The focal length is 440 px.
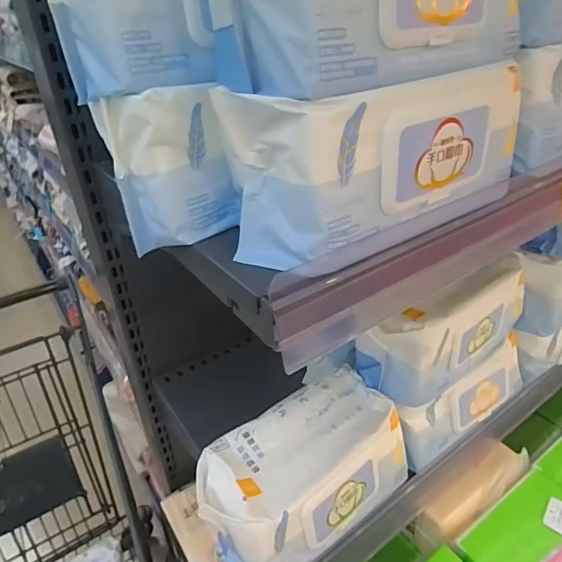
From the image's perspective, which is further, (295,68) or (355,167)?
(355,167)

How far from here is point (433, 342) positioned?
16.96 inches

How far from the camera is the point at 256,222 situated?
0.898 ft

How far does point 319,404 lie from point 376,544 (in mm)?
169

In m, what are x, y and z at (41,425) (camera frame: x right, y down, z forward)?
(-0.502, 0.302, 0.931)

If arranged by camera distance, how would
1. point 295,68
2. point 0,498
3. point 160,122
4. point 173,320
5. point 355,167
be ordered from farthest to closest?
point 0,498 > point 173,320 > point 160,122 > point 355,167 > point 295,68

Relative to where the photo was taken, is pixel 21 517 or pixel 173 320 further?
pixel 21 517

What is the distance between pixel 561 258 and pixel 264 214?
41.6cm

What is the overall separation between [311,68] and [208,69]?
10.1 cm

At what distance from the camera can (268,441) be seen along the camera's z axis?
44.0 centimetres

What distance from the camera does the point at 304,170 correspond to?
236mm

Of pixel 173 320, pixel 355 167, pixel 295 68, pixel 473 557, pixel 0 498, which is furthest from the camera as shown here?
pixel 0 498

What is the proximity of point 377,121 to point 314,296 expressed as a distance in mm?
103

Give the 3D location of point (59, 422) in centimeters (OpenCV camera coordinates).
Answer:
(-47.4, 30.2, 94.8)

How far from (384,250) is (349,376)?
25.7 centimetres

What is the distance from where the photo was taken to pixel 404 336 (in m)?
0.43

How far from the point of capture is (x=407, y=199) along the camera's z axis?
271 mm

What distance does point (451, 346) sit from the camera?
0.46 m

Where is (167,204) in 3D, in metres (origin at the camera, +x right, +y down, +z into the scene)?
(-0.076, -0.052, 0.296)

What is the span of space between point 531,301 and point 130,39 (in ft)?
1.68

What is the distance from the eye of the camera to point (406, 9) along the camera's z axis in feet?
0.74

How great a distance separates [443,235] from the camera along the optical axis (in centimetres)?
31.0

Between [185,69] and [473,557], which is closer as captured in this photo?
[185,69]
